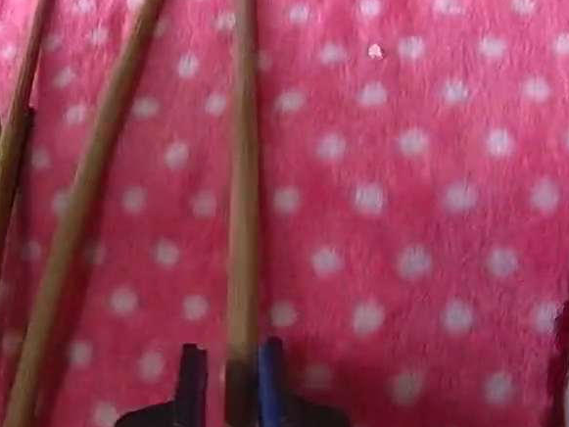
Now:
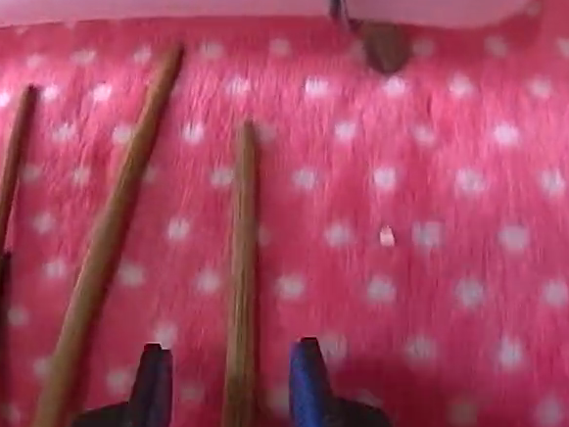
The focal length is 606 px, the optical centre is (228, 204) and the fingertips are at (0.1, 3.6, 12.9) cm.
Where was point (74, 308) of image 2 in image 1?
[92, 146]
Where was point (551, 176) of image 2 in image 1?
out of view
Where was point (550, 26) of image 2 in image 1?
out of view
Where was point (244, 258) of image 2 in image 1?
[246, 80]
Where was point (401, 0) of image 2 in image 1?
out of view
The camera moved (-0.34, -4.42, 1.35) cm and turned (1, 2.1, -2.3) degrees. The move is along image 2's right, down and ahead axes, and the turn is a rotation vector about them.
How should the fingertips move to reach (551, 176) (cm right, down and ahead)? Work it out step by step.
Same point in image 1: out of view, so can't triangulate
Depth by eye: about 13.7 cm
Right of the camera: about 8.2 cm
Down from the camera: about -0.7 cm
Offset = (right, down, depth) - fingertips = (8.2, -0.7, 13.7) - (0.1, 3.6, 12.9) = (8.1, -4.3, 0.8) cm
Between the fingers? no
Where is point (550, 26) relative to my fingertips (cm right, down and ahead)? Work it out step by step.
Same point in image 1: out of view, so can't triangulate
Depth by eye: about 15.0 cm
Right of the camera: about 9.2 cm
Down from the camera: about -5.1 cm
Offset = (right, down, depth) - fingertips = (9.2, -5.1, 15.0) - (0.1, 3.6, 12.9) = (9.1, -8.7, 2.1) cm
Between the fingers? no
